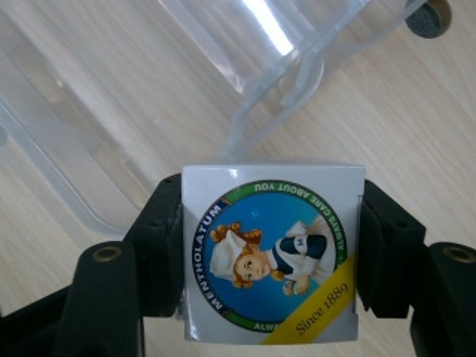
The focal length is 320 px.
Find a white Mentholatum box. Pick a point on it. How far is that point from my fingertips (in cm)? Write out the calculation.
Where the fingertips would meet: at (261, 197), depth: about 11.2 cm
White Mentholatum box: at (272, 211), depth: about 8.2 cm
Ahead = object depth - fingertip depth = 8.2 - 11.2 = -3.0 cm
Right of the fingertips: about 0.0 cm
Down from the fingertips: about 0.2 cm
Distance = sqrt(ahead^2 + right^2 + down^2) = sqrt((-3.0)^2 + 0.0^2 + 0.2^2) = 3.0 cm
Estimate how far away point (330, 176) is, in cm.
8.3
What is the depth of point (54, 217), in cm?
29.3
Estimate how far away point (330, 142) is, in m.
0.308
